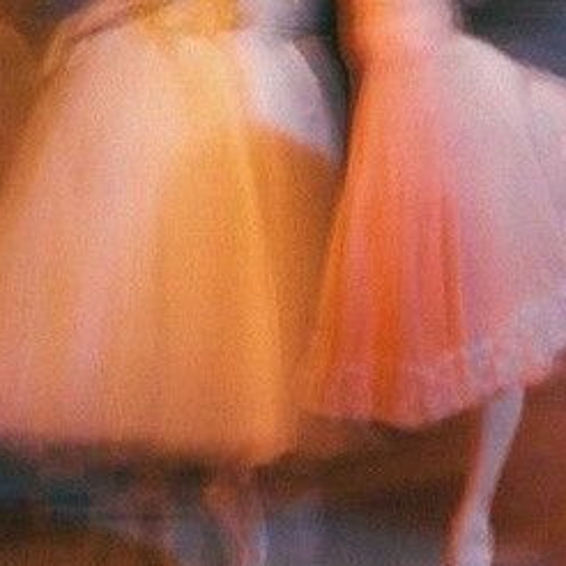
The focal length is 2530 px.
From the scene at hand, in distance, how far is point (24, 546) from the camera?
666cm

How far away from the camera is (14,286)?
6008mm

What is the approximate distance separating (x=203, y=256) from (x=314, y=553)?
100cm

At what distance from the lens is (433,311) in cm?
540

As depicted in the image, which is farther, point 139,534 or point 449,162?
point 139,534

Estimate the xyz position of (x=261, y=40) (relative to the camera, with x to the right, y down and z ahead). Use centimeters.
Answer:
(-5, -58, 604)

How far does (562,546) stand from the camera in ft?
21.7

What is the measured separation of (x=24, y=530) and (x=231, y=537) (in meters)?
0.97

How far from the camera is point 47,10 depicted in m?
6.97

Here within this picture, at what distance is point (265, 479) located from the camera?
732cm

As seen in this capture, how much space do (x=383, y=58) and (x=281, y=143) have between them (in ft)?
1.92

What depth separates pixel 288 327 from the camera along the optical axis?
19.5 ft

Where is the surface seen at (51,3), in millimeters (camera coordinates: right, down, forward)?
(-618, -747, 6768)

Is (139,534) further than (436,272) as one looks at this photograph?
Yes

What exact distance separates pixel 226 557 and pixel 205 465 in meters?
0.30

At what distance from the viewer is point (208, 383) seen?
5.88 m

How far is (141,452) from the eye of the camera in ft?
19.6

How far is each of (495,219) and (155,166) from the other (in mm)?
935

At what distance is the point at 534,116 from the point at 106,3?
113cm

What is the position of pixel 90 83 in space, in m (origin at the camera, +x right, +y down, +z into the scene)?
(-0.45, -0.47, 5.98)
